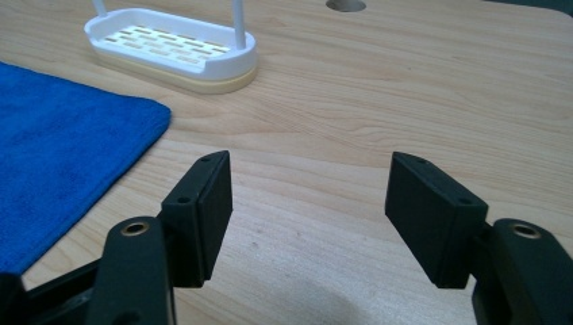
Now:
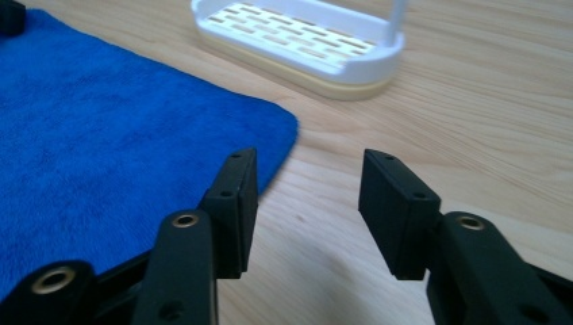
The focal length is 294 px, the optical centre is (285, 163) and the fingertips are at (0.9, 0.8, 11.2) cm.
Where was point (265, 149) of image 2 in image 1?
[137, 132]
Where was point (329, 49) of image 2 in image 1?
[202, 56]
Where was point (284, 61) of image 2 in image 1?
[163, 67]
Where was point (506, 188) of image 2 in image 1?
[324, 142]
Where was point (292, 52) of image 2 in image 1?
[171, 60]
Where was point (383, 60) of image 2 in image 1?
[235, 58]
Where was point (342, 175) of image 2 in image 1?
[203, 146]
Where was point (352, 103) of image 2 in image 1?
[219, 96]
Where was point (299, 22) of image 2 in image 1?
[182, 38]
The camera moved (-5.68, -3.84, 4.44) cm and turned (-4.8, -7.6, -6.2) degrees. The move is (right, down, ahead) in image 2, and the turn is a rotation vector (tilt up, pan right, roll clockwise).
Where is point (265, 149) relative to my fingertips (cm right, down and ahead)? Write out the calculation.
Match in image 1: (137, 132)
Lens distortion: small
Without the rotation = (137, 132) rotated by (4.8, 7.6, 6.2) degrees = (187, 96)
Shift in x = 187 - 265 = -78 px
Pixels from centre = 187 - 285 = -98 px
Depth = (focal length · move right - pixels from centre · move ahead) / shift = (294 · (-5.68) - (-98) · 4.44) / (-78) = (-1669.92 - (-435.12)) / (-78) = -1234.8 / (-78) = 15.8 cm
Right of the camera = (x - centre x) · depth / focal length = (265 - 285) · 15.8 / 294 = -1.1 cm
Down from the camera = (y - centre y) · depth / focal length = (149 - 163) · 15.8 / 294 = -0.8 cm
From the fingertips = (right, down, depth) - fingertips = (-1.1, -0.8, 15.8) - (0.9, 0.8, 11.2) = (-2.0, -1.6, 4.6) cm
Between the fingers? no
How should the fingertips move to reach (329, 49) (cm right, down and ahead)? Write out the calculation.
Match in image 1: (202, 56)
Lens distortion: small
Without the rotation = (202, 56) rotated by (4.8, 7.6, 6.2) degrees = (254, 24)
Shift in x = 254 - 329 = -75 px
Pixels from centre = 254 - 285 = -31 px
Depth = (focal length · move right - pixels from centre · move ahead) / shift = (294 · (-5.68) - (-31) · 4.44) / (-75) = (-1669.92 - (-137.64)) / (-75) = -1532.28 / (-75) = 20.4 cm
Right of the camera = (x - centre x) · depth / focal length = (329 - 285) · 20.4 / 294 = 3.1 cm
Down from the camera = (y - centre y) · depth / focal length = (49 - 163) · 20.4 / 294 = -7.9 cm
From the fingertips = (right, down, depth) - fingertips = (3.1, -7.9, 20.4) - (0.9, 0.8, 11.2) = (2.2, -8.7, 9.2) cm
Between the fingers? no
